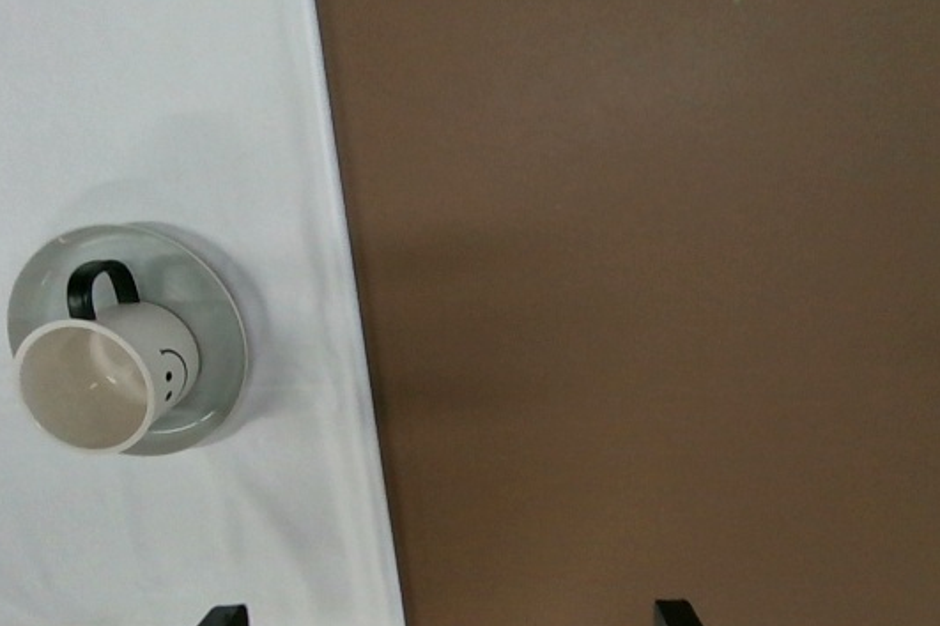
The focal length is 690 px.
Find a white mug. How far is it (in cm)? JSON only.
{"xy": [98, 375], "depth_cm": 53.3}
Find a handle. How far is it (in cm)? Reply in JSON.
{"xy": [78, 296], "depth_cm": 44.4}
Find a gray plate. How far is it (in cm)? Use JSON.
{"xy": [177, 282], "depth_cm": 51.4}
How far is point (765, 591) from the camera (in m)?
0.576
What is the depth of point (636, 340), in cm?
51.8
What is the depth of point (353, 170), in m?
0.490
